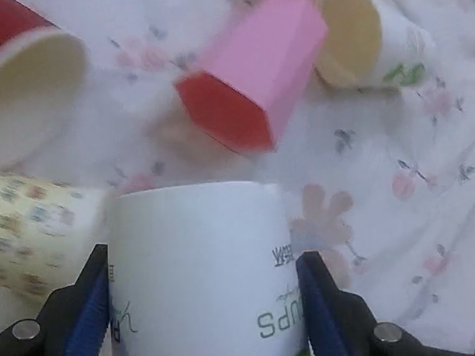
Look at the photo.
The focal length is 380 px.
Q1. If the pink-patterned cup @ (243, 91) got shoved toward the red cup @ (2, 75), would it move to the right from the camera's view?
A1. No.

Q2. If a box is put right beside the red cup @ (2, 75) on its left-hand side in the picture, is it horizontally closer to the pink-patterned cup @ (243, 91) than the red cup @ (2, 75) is?
A2. No.

